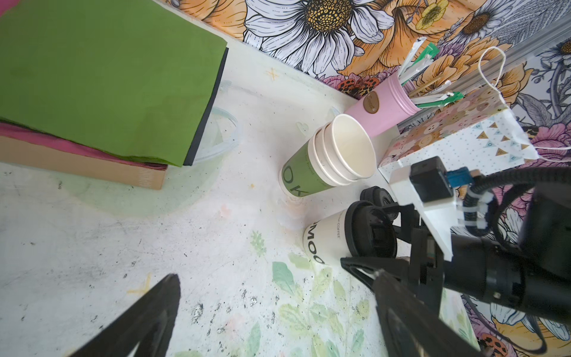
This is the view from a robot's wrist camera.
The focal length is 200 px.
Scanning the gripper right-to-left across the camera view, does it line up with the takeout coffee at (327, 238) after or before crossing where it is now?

Before.

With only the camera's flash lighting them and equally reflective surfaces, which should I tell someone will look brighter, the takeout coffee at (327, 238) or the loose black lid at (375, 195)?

The takeout coffee.

